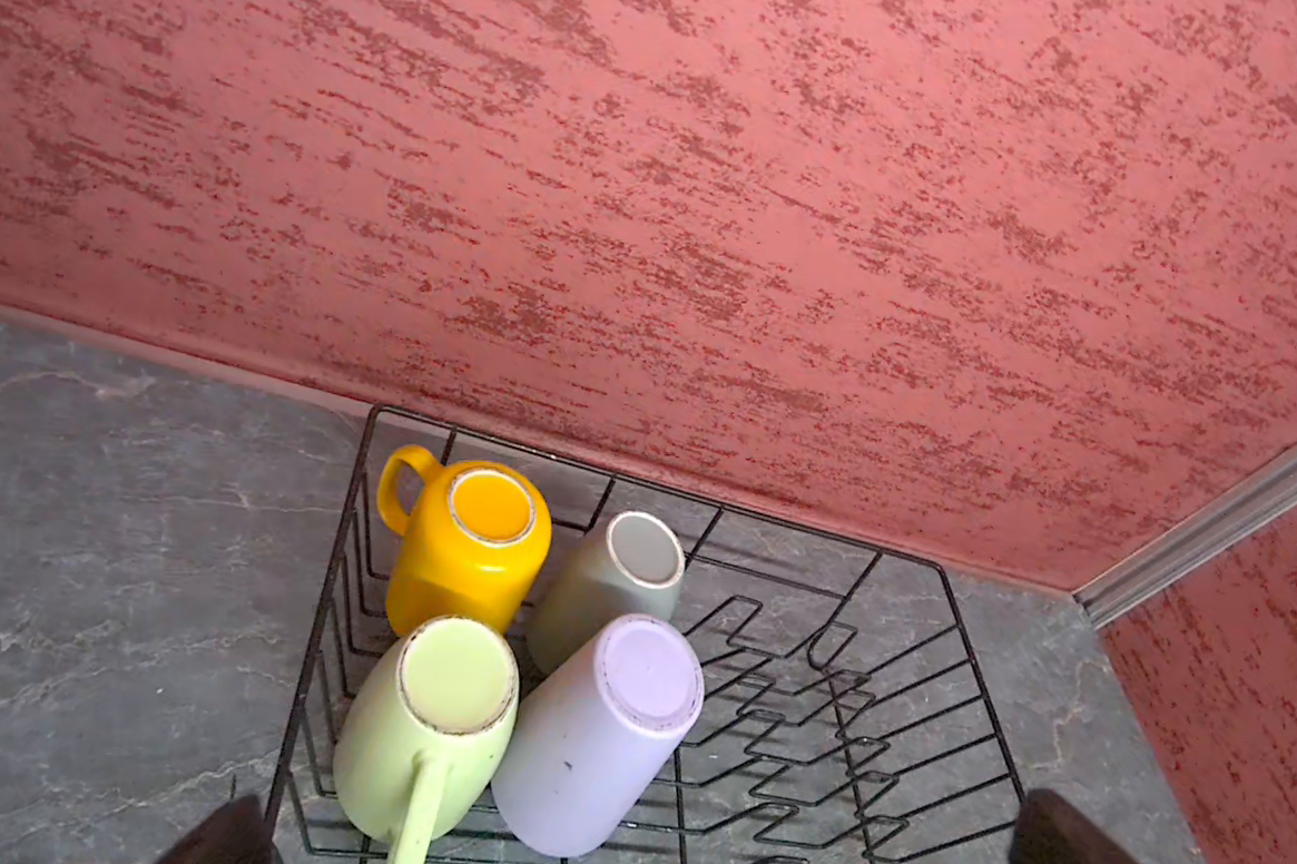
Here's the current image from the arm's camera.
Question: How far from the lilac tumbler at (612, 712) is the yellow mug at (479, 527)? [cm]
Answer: Just about 12.3 cm.

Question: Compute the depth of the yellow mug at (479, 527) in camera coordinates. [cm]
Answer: Looks like 41.5 cm.

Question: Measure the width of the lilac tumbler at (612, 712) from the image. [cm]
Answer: 7.1 cm

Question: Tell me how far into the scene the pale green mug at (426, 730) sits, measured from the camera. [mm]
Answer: Depth: 332 mm.

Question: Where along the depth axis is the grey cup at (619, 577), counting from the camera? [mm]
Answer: It's 432 mm away.

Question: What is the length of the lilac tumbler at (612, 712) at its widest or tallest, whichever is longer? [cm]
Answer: 14.4 cm, roughly.

